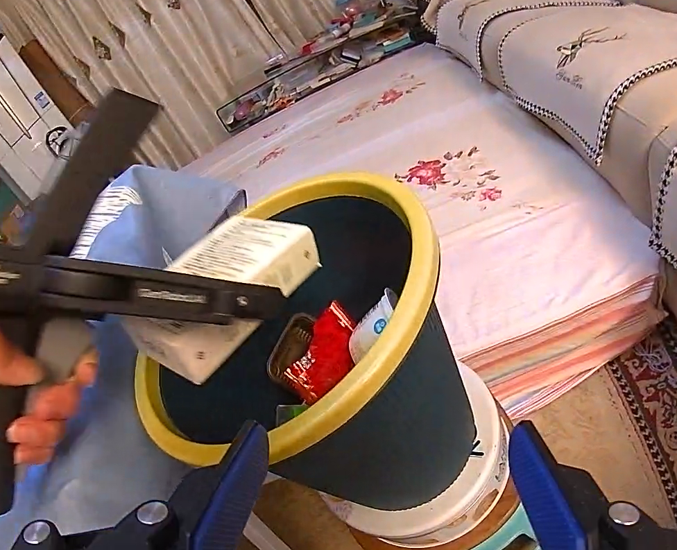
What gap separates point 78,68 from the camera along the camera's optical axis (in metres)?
2.27

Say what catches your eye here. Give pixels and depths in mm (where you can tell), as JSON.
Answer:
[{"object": "bin", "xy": [426, 256], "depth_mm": 218}, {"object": "red wrapper", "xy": [322, 354], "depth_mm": 338}, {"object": "light blue bag", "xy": [128, 215], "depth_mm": 399}, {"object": "white bucket", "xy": [489, 478], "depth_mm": 357}, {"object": "carton", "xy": [246, 246], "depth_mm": 248}, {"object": "white packet", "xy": [374, 322]}]

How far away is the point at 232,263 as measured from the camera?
0.24 meters

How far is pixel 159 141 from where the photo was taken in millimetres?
2678

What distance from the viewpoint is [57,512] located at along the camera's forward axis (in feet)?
0.54

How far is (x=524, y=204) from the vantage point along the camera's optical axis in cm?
88.1

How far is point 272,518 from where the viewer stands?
86.5 centimetres

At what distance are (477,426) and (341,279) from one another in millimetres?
197

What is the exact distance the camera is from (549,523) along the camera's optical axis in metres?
0.07

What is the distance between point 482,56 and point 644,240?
870 millimetres

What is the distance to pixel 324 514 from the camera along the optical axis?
2.680 ft

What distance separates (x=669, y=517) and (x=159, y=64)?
315.3cm

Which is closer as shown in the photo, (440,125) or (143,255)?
(143,255)

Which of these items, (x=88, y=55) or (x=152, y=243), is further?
(x=88, y=55)

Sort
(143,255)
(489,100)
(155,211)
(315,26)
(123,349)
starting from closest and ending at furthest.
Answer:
(123,349)
(143,255)
(155,211)
(489,100)
(315,26)

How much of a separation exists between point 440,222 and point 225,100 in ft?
7.13

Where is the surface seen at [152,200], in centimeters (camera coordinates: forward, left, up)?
(45.7, 21.5, 8.9)

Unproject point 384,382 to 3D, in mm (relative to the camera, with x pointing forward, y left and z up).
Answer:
(190, -21, -49)
